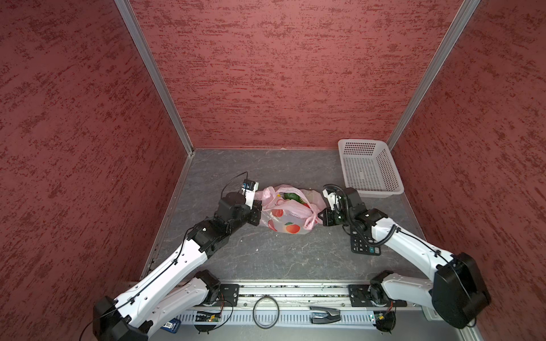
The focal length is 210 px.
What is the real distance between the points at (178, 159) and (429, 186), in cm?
127.4
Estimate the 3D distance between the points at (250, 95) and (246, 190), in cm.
55.1
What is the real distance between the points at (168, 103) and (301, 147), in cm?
75.4
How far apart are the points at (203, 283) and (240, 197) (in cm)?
31.1
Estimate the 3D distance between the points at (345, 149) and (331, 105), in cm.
27.8
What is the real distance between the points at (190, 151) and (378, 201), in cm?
110.2
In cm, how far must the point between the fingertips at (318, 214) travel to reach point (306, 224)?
8.8
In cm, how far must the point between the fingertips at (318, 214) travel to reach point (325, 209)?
10.9
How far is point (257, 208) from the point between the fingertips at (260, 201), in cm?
11.1
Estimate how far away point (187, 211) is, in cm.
97.4
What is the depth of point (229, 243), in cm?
88.1
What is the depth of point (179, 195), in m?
1.046
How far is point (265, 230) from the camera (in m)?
0.916
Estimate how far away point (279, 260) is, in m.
0.838
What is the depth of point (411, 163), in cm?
105.8
